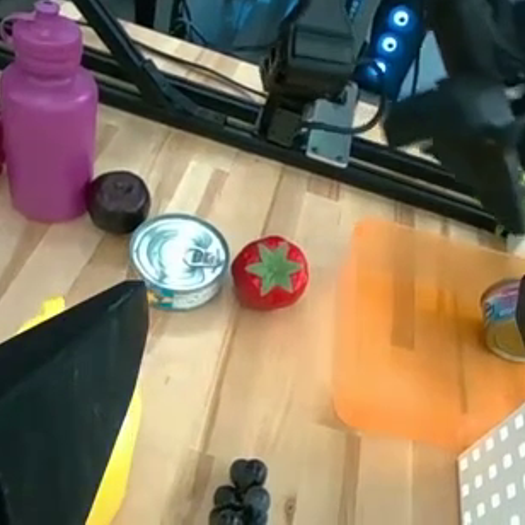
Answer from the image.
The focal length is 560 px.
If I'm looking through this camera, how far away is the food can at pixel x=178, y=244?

19 inches

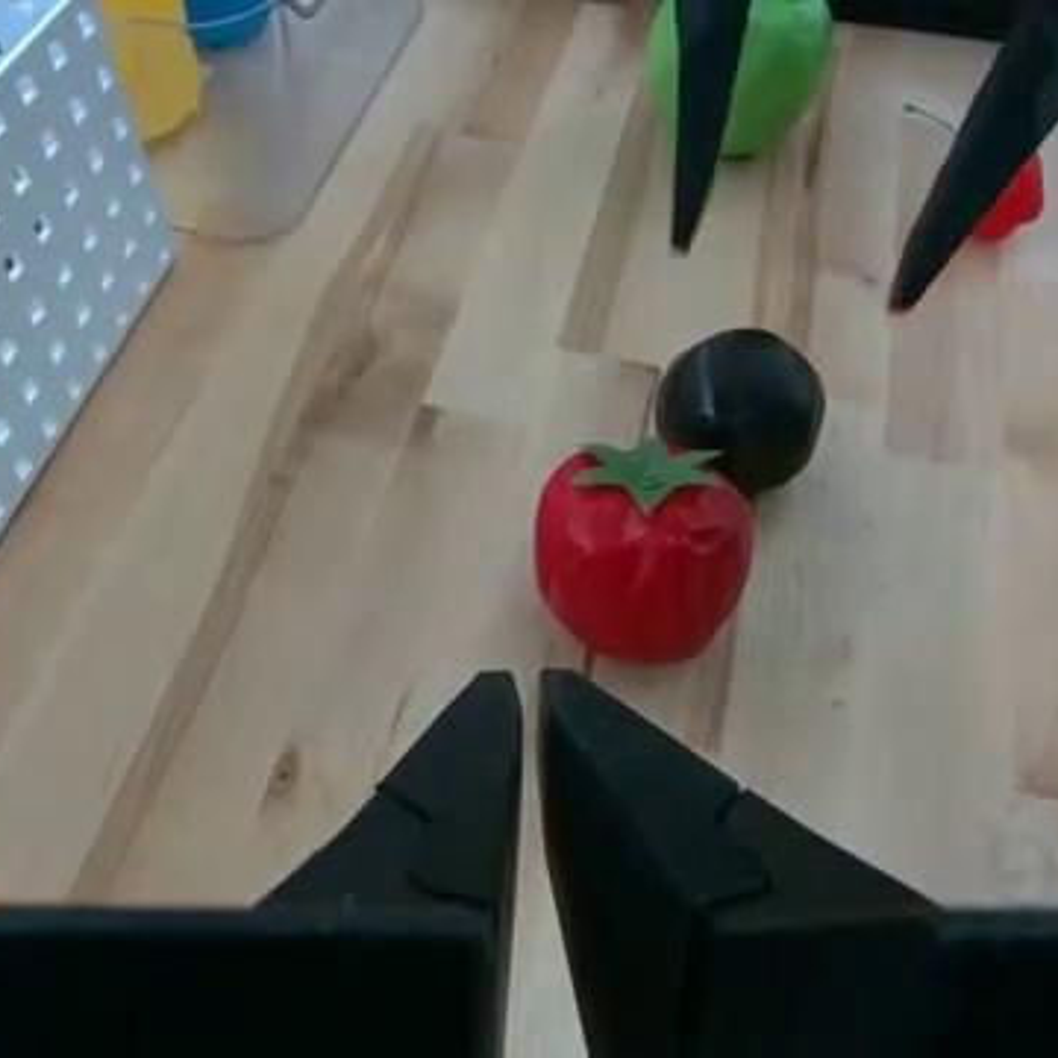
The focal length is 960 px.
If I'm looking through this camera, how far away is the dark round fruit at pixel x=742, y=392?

12 inches

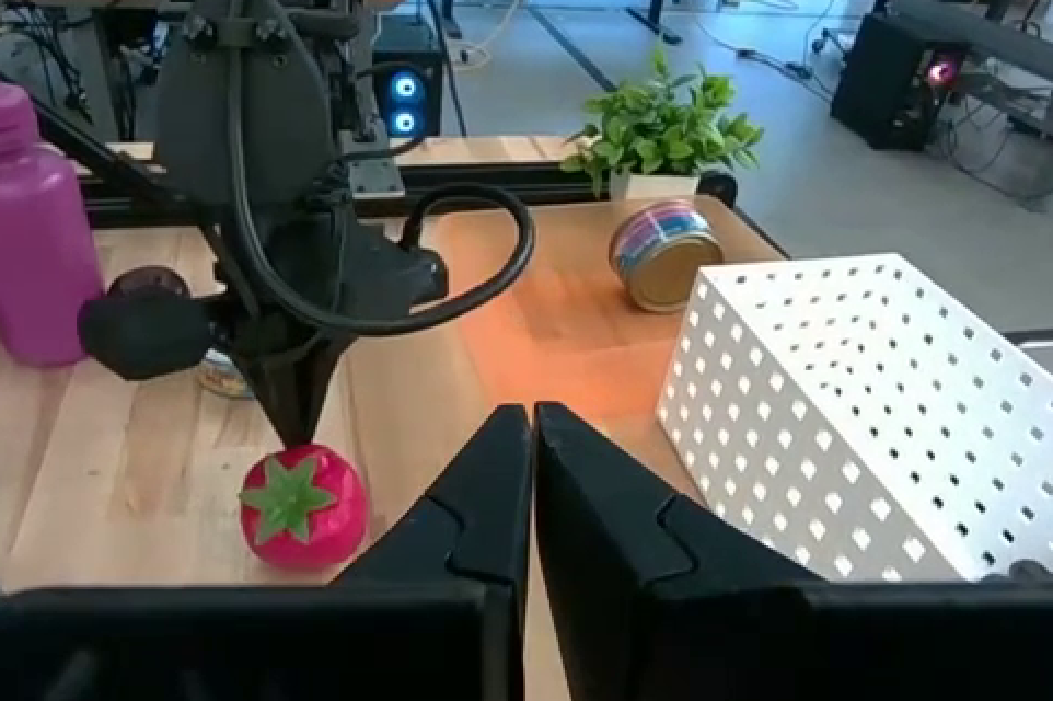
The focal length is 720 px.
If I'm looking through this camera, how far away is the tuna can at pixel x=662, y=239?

22 inches

